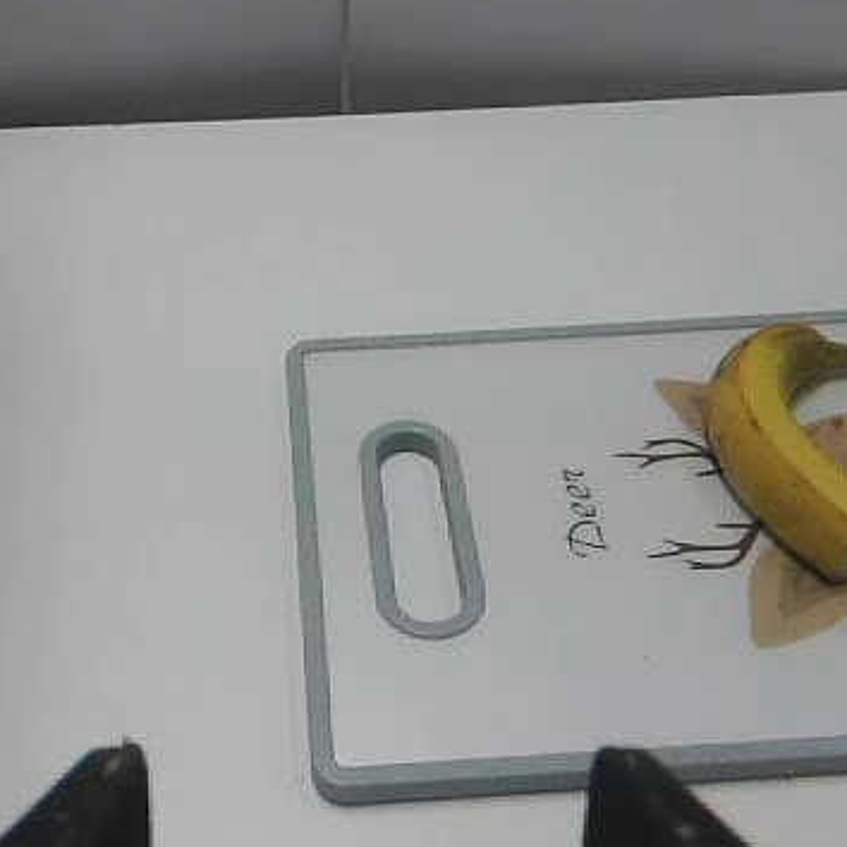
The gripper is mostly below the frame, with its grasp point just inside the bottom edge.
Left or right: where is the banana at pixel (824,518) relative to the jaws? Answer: Right
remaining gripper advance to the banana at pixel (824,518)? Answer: 30.2cm
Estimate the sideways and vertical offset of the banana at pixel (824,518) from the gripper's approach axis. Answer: Right 17.0cm, down 7.6cm
